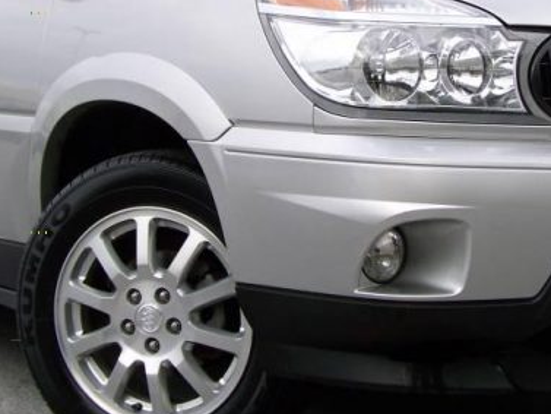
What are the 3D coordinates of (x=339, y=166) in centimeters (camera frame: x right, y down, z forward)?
(14, -9, 293)

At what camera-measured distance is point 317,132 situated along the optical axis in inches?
118

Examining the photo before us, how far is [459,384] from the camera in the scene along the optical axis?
119 inches

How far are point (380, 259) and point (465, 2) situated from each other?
2.09ft

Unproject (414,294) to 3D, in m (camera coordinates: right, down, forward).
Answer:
(0.31, 0.19, 2.94)

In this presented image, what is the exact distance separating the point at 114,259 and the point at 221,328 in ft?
1.15

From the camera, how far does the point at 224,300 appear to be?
3.33m

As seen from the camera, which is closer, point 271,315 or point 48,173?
point 271,315

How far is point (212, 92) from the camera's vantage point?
3.21 m

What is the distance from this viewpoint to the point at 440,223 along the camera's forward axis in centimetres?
292

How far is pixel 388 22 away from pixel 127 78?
2.52ft

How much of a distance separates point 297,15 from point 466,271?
0.71 metres

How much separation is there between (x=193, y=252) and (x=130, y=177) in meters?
0.28

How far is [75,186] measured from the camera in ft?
11.7

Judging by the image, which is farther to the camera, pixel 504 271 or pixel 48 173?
pixel 48 173

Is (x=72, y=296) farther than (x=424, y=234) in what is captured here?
Yes

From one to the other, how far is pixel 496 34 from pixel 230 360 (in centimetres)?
108

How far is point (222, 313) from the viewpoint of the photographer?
336 cm

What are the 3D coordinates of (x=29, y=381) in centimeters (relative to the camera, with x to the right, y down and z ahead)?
(-85, 60, 465)

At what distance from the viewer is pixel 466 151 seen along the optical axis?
294 centimetres

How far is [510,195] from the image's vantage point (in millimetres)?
2918
